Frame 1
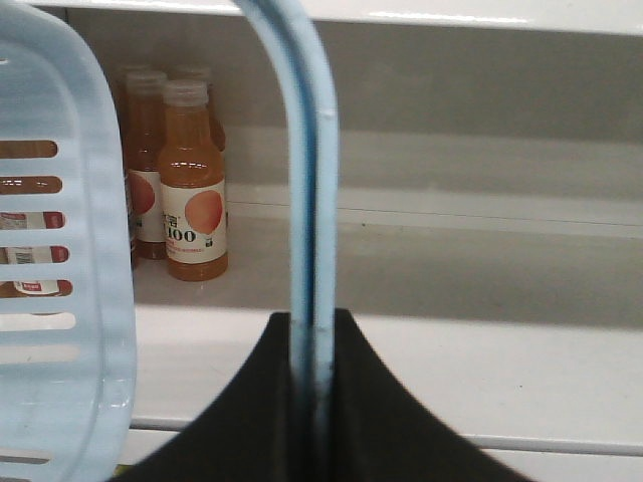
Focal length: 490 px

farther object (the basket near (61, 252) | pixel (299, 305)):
basket near (61, 252)
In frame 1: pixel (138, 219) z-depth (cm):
55
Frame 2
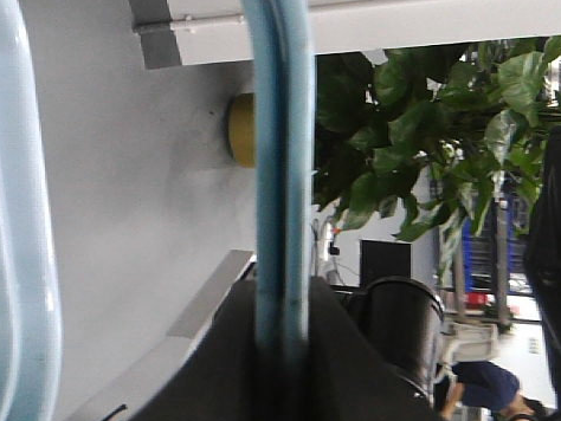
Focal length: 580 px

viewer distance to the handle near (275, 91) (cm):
9
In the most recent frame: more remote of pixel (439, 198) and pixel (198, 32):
pixel (439, 198)
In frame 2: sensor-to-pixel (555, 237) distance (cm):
32
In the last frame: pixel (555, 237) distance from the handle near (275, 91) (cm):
28
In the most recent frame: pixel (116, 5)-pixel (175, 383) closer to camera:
pixel (175, 383)
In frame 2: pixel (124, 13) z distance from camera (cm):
145
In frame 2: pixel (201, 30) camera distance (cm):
143
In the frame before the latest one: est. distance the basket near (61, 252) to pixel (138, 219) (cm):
31
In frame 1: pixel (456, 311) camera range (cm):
50
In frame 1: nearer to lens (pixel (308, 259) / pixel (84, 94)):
pixel (308, 259)
